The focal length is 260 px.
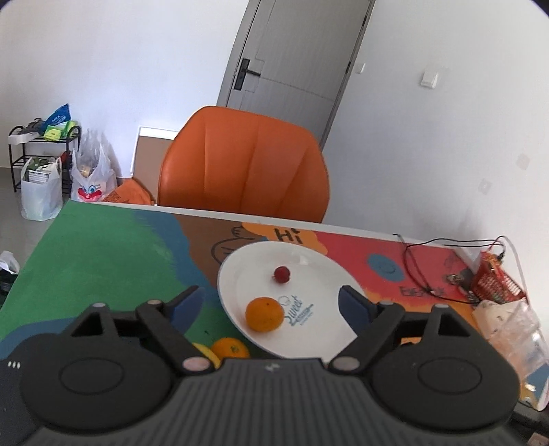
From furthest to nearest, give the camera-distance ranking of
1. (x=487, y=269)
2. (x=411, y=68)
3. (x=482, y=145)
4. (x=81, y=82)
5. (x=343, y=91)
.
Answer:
(x=343, y=91)
(x=81, y=82)
(x=411, y=68)
(x=482, y=145)
(x=487, y=269)

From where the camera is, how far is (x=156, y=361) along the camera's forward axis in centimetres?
5.7

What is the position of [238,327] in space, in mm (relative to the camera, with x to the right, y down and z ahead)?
(-32, 98, 238)

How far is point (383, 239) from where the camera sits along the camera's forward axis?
605 mm

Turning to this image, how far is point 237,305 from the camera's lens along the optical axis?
0.28m

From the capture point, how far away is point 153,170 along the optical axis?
1594mm

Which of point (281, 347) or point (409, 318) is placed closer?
point (409, 318)

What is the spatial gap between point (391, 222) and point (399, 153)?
0.37 metres

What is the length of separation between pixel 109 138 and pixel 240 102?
38.80 inches

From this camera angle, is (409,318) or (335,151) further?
(335,151)

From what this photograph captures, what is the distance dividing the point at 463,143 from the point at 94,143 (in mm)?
2044

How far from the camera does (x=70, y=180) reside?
4.486 feet

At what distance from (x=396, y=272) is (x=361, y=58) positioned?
170.7 cm

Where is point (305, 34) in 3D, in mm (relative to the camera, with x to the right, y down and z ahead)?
(240, -1361, 1401)

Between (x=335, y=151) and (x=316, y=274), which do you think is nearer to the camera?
(x=316, y=274)

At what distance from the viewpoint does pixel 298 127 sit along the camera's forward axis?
0.73 m

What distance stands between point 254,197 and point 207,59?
126.2 centimetres

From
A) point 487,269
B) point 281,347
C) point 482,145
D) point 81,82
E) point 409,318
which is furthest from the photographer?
point 81,82

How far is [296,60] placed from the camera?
151.1 centimetres

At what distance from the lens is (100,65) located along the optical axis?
1.17 metres

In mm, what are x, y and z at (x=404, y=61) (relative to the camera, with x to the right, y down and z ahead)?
(771, -965, 1085)

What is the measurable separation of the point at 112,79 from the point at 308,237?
67.76 inches

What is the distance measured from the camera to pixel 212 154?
65.6 cm
